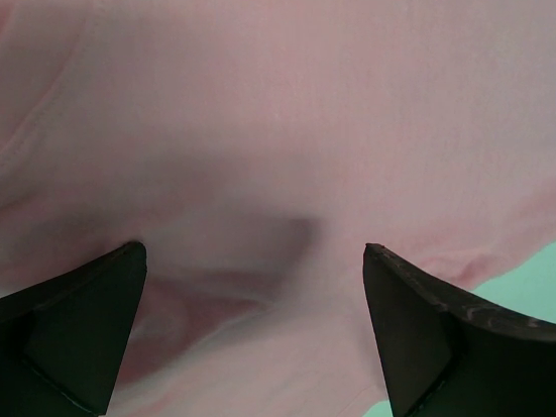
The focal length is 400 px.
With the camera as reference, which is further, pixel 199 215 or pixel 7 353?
pixel 199 215

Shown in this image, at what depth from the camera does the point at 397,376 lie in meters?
0.112

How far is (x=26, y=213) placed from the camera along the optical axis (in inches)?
4.88

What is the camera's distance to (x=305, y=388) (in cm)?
22.5

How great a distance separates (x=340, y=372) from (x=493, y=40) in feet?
0.611

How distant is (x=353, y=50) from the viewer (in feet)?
0.476

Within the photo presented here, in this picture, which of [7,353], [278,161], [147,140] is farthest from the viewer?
[278,161]

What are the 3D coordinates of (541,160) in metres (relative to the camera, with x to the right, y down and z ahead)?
(0.144, -0.026, 0.219)

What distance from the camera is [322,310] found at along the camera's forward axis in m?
0.201

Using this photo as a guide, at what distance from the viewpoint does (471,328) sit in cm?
7.2

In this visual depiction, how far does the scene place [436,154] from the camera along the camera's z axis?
0.605 ft

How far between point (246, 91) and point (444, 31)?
8.3 centimetres

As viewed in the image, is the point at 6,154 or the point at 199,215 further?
the point at 199,215

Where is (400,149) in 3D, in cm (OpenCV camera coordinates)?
(5.3, -2.6, 17.4)

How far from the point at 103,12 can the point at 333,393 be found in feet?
0.746

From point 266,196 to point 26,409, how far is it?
0.339 feet

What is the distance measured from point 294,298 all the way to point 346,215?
0.047 metres

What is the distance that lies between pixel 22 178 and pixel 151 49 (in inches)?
2.20

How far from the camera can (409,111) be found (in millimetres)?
167

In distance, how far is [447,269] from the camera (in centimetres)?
22.7

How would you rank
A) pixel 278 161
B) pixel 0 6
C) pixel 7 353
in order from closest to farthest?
pixel 7 353 → pixel 0 6 → pixel 278 161

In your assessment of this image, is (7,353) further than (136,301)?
No

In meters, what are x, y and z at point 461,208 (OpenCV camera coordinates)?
(0.096, 0.000, 0.209)
